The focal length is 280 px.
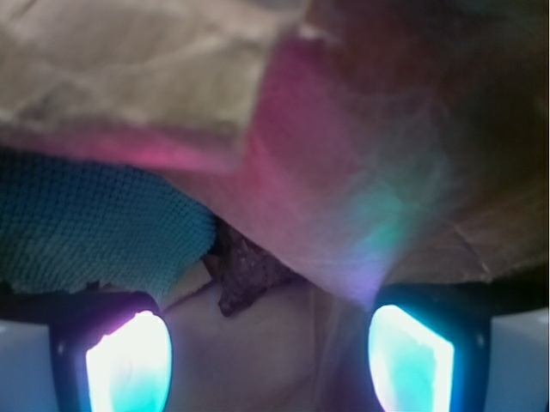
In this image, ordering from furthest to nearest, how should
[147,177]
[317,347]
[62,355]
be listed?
[317,347] → [147,177] → [62,355]

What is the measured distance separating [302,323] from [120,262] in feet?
0.224

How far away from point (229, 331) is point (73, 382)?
0.061m

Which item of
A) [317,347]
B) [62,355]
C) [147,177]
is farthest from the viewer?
[317,347]

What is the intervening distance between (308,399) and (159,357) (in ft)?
0.196

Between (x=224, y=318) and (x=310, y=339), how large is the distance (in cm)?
3.4

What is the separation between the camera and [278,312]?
10.5cm

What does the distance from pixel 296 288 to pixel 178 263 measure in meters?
0.046

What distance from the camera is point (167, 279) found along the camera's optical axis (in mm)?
94

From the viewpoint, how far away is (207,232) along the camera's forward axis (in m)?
0.095

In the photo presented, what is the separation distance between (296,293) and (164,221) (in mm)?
57

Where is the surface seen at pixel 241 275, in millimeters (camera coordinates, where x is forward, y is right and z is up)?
(89, -6, -21)

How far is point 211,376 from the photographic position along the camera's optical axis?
95mm

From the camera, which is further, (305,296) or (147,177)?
(305,296)

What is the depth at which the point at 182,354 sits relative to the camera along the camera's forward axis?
0.096m

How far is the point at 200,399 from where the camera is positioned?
92mm

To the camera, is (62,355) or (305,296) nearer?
(62,355)

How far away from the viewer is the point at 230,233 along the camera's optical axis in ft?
0.296

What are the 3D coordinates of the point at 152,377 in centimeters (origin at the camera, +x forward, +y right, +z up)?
(7.2, -2.9, -4.4)

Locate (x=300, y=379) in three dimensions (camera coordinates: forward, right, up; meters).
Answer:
(0.102, 0.015, -0.063)

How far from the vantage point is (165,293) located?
0.313ft

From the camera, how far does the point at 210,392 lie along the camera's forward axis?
3.69 inches
